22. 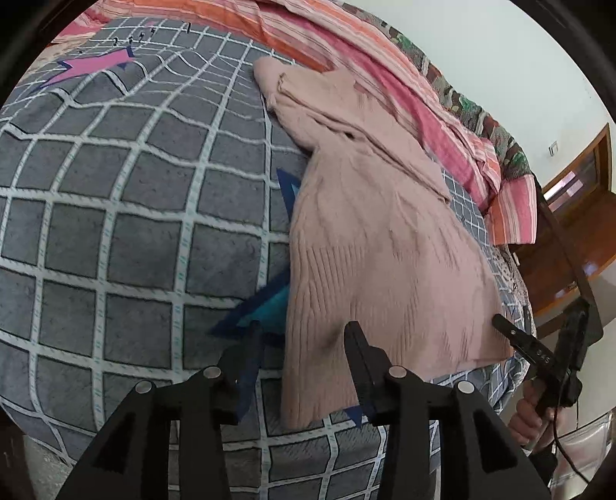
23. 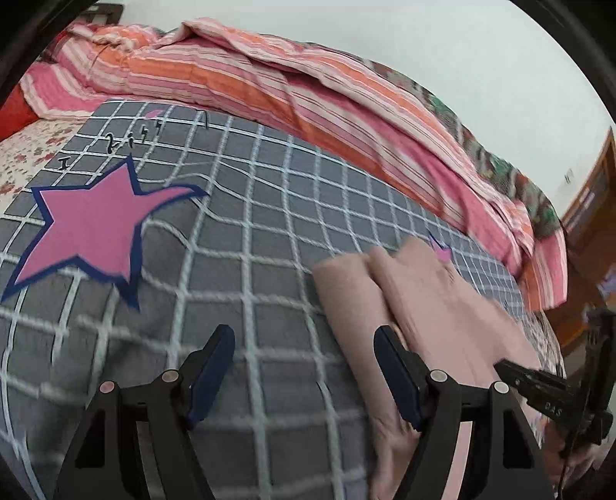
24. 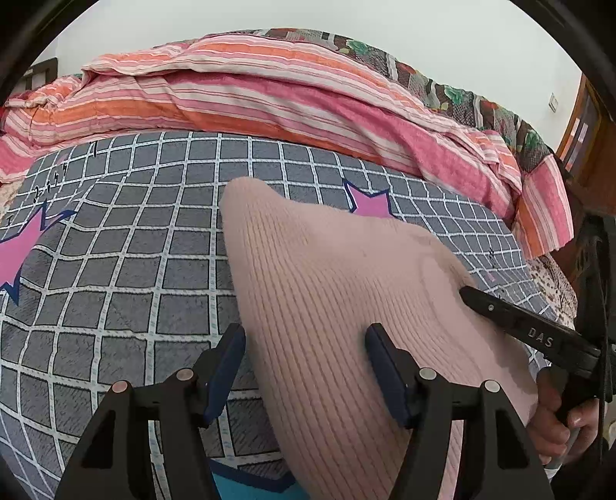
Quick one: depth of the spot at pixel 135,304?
approximately 13.5 cm
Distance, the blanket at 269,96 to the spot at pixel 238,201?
approximately 24.4 cm
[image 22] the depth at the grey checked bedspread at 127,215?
approximately 8.8 cm
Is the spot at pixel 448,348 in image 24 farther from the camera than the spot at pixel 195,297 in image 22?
yes
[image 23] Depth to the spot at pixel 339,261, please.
approximately 17.7 cm
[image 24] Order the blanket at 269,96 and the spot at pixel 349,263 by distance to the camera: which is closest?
the spot at pixel 349,263
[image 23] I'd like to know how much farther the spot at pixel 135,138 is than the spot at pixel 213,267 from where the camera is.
approximately 4.6 cm
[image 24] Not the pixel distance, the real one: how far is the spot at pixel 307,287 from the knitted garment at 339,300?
approximately 1.9 cm
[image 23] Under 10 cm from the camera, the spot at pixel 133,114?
no
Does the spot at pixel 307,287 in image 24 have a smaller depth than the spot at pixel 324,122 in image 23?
yes
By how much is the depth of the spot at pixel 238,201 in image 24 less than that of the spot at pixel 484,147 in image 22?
31.0 cm
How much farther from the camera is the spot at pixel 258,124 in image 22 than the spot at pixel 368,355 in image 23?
3.2 cm
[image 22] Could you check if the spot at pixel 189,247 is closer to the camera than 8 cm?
no
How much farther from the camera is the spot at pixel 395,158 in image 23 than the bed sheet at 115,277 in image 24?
23.4 cm
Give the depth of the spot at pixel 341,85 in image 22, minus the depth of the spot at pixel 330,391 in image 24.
23.4 cm
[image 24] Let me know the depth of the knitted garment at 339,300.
approximately 12.9 cm
